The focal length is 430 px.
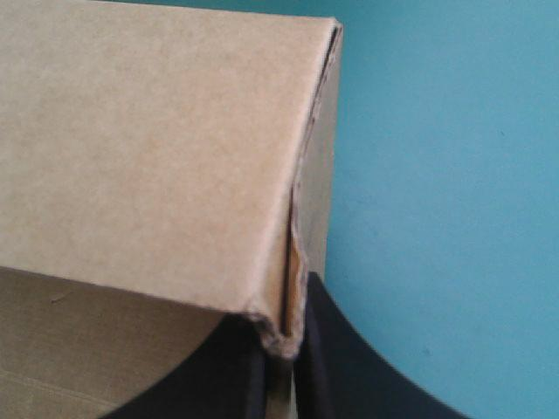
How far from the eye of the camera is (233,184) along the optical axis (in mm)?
96

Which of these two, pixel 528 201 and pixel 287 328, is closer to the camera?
pixel 287 328

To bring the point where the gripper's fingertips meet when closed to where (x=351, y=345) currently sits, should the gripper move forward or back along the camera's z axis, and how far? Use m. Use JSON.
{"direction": "back", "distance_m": 0.040}

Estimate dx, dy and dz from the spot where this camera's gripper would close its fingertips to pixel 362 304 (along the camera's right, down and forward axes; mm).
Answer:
(59, 50, 185)

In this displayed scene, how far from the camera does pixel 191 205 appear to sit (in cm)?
9.4

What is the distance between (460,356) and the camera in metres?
0.291

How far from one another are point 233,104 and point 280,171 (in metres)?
0.024

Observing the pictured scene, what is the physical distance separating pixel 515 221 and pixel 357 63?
0.170 m

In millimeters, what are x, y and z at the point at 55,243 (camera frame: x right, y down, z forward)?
(-46, 11, 91)

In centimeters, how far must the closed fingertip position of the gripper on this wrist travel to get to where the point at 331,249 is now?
20.2

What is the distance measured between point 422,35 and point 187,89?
298 millimetres

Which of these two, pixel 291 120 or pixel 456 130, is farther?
pixel 456 130

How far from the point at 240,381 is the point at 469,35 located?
1.176 feet

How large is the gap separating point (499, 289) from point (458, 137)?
0.113 meters

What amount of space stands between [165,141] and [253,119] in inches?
0.86

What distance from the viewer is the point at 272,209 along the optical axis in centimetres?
9.2

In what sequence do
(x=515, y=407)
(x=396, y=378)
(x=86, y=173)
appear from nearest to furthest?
(x=396, y=378), (x=86, y=173), (x=515, y=407)

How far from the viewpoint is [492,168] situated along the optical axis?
320mm

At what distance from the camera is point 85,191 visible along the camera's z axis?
9.8 cm

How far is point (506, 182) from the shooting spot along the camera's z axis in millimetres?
316

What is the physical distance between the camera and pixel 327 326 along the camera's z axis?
0.089m

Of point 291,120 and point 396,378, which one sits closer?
point 396,378

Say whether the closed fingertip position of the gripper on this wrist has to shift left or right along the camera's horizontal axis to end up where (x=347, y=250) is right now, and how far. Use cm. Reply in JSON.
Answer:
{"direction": "right", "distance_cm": 4.9}

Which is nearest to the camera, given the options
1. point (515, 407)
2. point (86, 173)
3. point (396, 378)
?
point (396, 378)

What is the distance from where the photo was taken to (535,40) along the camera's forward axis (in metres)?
0.341

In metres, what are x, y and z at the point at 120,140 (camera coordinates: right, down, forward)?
(-0.038, -0.012, 0.105)

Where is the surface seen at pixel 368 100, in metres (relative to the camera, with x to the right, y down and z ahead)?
(0.072, -0.071, 0.347)
